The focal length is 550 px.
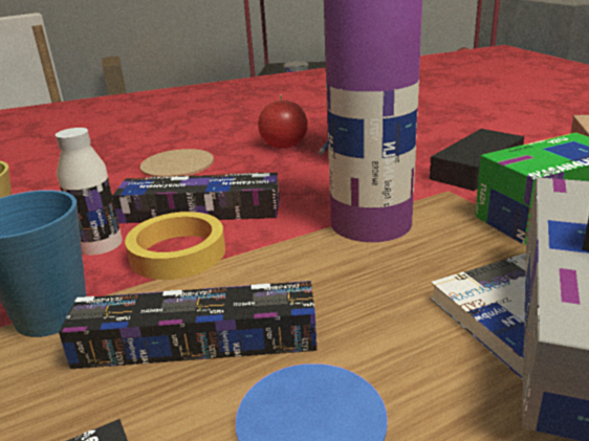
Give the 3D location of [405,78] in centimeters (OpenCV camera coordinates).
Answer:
(9.9, -12.8, 49.9)

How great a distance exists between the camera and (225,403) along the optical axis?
381 millimetres

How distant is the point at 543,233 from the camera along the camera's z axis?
1.300 ft

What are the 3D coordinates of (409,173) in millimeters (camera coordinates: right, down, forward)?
(114, -47, 549)

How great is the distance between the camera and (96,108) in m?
1.113

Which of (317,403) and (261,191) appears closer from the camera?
(317,403)

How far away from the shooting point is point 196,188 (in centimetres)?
62.8

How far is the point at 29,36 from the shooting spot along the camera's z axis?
5.083ft

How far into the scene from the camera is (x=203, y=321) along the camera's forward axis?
406 millimetres

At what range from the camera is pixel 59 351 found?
44.1 centimetres

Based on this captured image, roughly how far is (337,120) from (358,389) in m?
0.257

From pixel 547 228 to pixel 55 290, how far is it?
0.380 m

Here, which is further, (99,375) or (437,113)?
(437,113)

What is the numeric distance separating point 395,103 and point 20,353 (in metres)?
0.382

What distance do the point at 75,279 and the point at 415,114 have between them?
1.115ft

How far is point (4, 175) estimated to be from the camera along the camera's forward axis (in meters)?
0.577

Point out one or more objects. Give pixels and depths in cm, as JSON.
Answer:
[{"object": "coaster", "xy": [311, 422], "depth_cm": 35.6}, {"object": "box", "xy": [198, 196], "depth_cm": 62.1}, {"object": "bottle", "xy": [88, 191], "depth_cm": 54.9}]

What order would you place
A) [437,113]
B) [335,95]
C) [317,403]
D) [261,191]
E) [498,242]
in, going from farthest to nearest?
1. [437,113]
2. [261,191]
3. [498,242]
4. [335,95]
5. [317,403]
